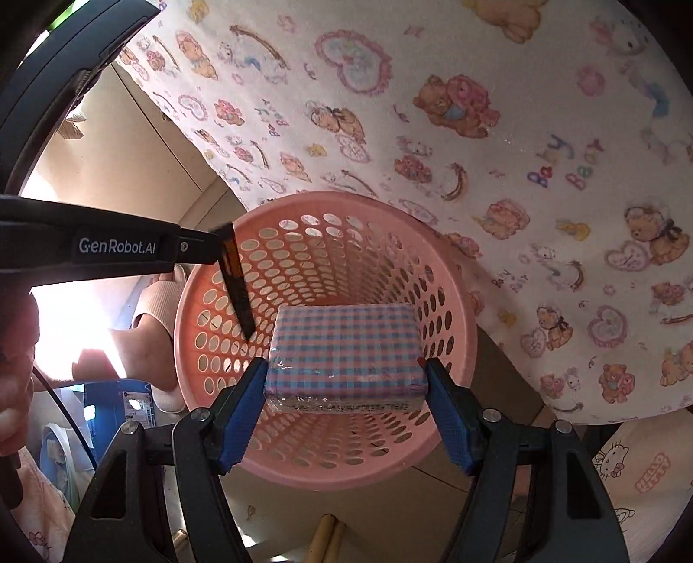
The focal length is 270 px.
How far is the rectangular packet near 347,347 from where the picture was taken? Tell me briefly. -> From the viewpoint of this photo, the rectangular packet near 347,347 is 12.0 centimeters away.
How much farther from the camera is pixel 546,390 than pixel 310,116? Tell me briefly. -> Depth-wise, pixel 546,390 exceeds pixel 310,116 by 3.3 centimeters.
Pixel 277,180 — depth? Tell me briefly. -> From where the picture was taken, pixel 277,180 is about 24.5 centimeters away.
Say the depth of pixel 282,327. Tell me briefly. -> The depth of pixel 282,327 is 12.9 centimeters.
